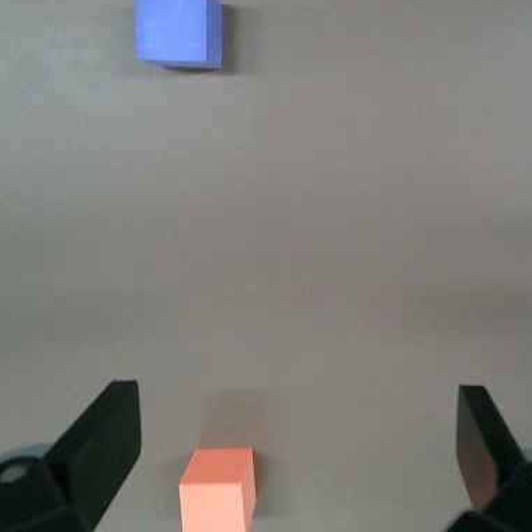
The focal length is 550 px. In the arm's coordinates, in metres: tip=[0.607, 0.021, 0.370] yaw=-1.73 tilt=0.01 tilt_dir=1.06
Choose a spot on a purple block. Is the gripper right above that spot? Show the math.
Purple block: at (178, 27)
Spot straight below the gripper: (329, 216)
Error right in the image: about -0.120 m
Error up in the image: about 0.169 m
Image right, in the arm's axes = (cos(yaw), sin(yaw)) = (cos(-1.73), sin(-1.73)) = (-0.159, -0.987)
Image up, in the arm's axes = (-sin(yaw), cos(yaw)) = (0.987, -0.159)
Move = error right * image right + error up * image up = -0.120 * (-0.159, -0.987) + 0.169 * (0.987, -0.159) = (0.186, 0.092) m
Target = tip + move = (0.607, 0.021) + (0.186, 0.092) = (0.793, 0.113) m
Distance to move = sqrt(0.186^2 + 0.092^2) = 0.208 m
Lined up (within 0.02 m)? 0.208 >= 0.02, so no
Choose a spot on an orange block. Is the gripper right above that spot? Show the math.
Orange block: at (218, 487)
Spot straight below the gripper: (329, 216)
Error right in the image: about -0.111 m
Error up in the image: about -0.258 m
Image right, in the arm's axes = (cos(yaw), sin(yaw)) = (cos(-1.73), sin(-1.73)) = (-0.159, -0.987)
Image up, in the arm's axes = (-sin(yaw), cos(yaw)) = (0.987, -0.159)
Move = error right * image right + error up * image up = -0.111 * (-0.159, -0.987) + (-0.258) * (0.987, -0.159) = (-0.237, 0.151) m
Target = tip + move = (0.607, 0.021) + (-0.237, 0.151) = (0.370, 0.172) m
Distance to move = sqrt((-0.237)^2 + 0.151^2) = 0.281 m
Lined up (within 0.02 m)? 0.281 >= 0.02, so no
